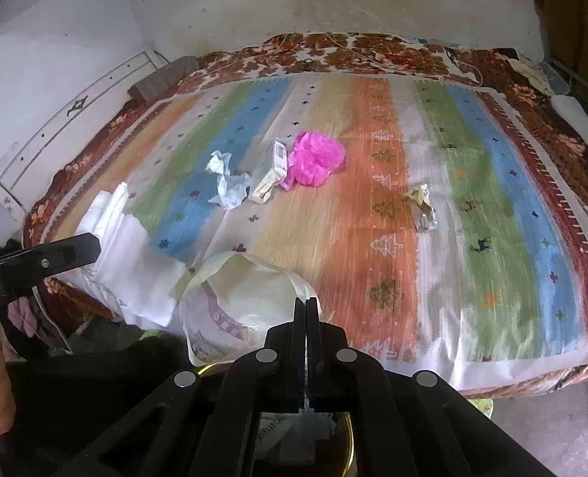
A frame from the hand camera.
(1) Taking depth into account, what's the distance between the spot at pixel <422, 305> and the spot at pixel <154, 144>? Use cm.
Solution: Measured point to point, the spot at pixel <422, 305> and the spot at pixel <154, 144> are 76.9 cm apart.
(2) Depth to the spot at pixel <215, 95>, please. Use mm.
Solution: The camera sees the spot at pixel <215, 95> at a depth of 793 mm.
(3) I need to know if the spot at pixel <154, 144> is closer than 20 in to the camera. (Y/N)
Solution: N
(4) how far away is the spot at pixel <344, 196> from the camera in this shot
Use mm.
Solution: The spot at pixel <344, 196> appears at a camera distance of 392 mm.
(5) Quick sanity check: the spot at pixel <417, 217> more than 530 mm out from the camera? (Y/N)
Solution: N
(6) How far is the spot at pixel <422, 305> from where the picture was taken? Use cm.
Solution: The camera is separated from the spot at pixel <422, 305> by 27.0 cm.
